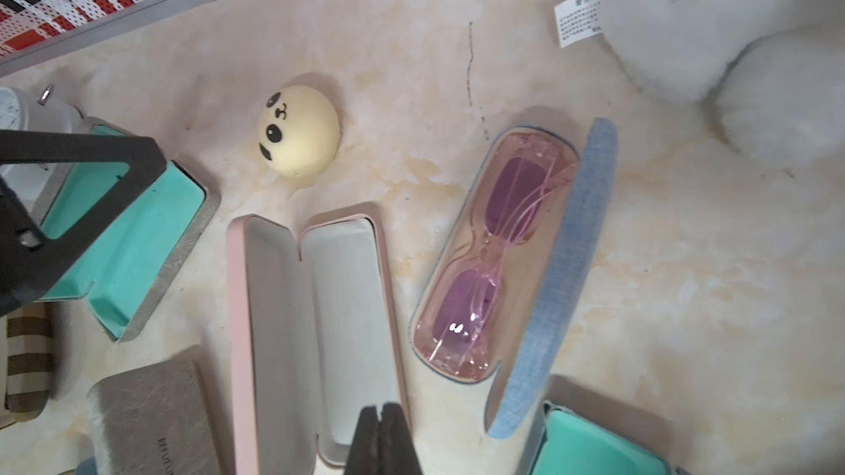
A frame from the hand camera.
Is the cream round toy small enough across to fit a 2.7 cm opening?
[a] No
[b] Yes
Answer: a
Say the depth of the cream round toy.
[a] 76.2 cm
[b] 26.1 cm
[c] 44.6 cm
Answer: b
